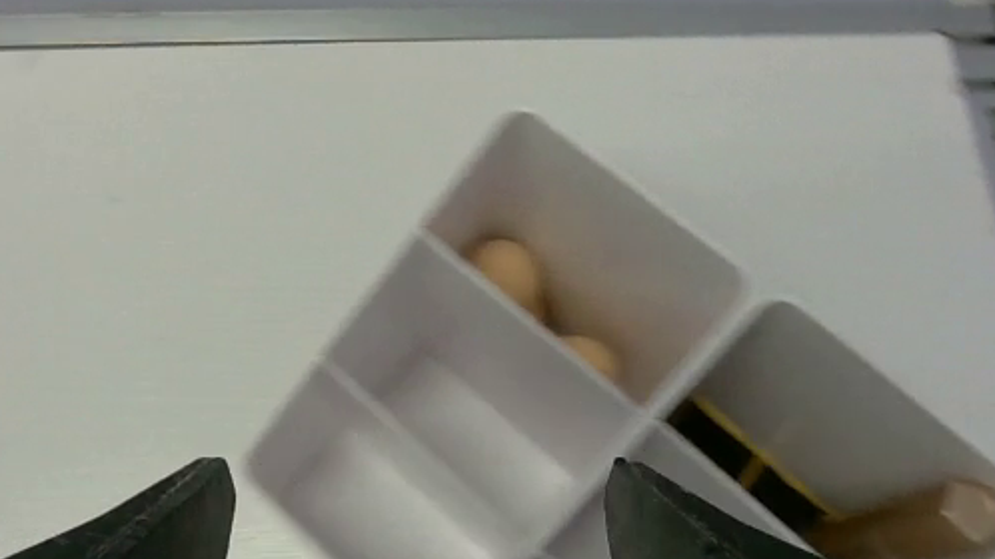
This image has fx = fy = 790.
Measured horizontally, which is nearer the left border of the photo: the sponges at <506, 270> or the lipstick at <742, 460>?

the sponges

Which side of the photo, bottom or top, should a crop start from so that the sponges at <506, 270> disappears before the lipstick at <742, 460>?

top

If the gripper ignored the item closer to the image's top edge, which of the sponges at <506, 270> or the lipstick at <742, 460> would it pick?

the lipstick

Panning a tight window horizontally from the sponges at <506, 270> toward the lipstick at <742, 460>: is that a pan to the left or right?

right

